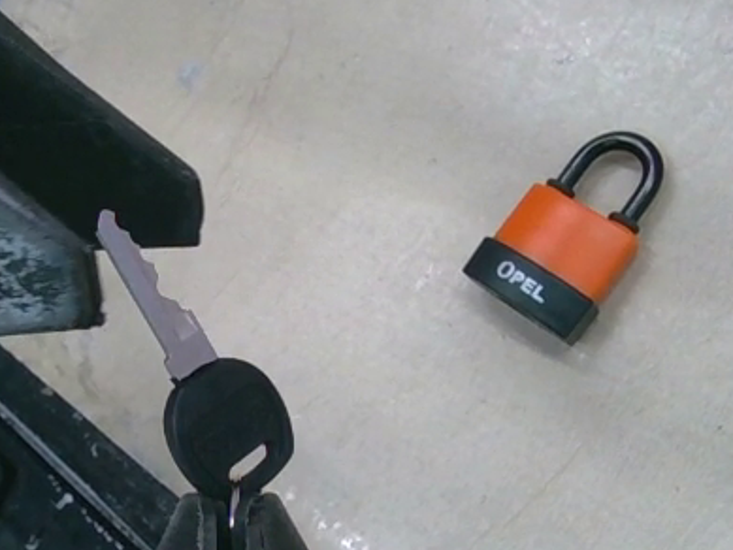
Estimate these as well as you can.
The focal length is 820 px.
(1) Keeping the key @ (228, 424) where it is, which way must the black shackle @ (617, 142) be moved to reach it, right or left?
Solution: Left
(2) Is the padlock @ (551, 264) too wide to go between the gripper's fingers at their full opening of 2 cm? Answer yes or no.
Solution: Yes
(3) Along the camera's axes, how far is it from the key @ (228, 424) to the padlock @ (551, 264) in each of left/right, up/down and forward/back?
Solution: 10.7 cm right, then 4.1 cm up, then 13.9 cm forward
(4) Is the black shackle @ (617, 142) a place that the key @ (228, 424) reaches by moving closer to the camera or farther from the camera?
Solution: Farther
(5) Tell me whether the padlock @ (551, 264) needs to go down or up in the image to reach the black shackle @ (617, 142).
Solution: Up
